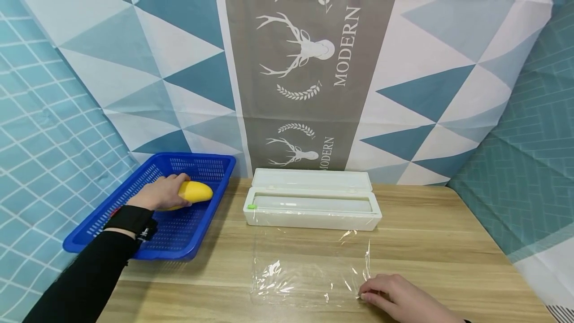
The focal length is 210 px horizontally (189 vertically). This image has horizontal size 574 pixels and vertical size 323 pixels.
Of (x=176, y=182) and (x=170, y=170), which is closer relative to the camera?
(x=176, y=182)

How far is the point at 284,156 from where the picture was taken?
2.066 feet

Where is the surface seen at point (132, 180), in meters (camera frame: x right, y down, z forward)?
(-0.426, 0.058, 0.557)

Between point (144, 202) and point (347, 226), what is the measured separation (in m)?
0.45

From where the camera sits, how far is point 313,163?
0.64 m

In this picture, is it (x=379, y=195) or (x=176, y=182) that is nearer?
(x=176, y=182)

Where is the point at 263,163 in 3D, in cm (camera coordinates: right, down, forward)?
(-9.2, 0.9, 66.6)

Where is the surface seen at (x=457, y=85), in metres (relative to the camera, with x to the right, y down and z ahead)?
(0.351, -0.178, 0.441)

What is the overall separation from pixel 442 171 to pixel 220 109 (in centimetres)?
67.4

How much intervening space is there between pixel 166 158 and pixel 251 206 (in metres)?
0.36

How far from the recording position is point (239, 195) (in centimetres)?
65.3

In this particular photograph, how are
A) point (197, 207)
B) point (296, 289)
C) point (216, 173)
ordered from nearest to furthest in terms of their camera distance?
1. point (296, 289)
2. point (197, 207)
3. point (216, 173)

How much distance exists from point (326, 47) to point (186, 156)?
52.2cm

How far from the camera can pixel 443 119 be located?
49.4cm

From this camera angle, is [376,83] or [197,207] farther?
[197,207]

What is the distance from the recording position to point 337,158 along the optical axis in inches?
24.37

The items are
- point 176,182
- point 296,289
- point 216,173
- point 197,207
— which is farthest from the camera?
point 216,173

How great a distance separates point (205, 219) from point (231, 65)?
376 mm

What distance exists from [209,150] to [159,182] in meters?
0.18

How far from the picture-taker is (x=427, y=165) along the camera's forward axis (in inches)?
24.50

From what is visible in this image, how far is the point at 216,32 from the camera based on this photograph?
0.41m

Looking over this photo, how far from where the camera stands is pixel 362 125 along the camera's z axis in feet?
1.76

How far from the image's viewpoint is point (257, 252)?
0.50m
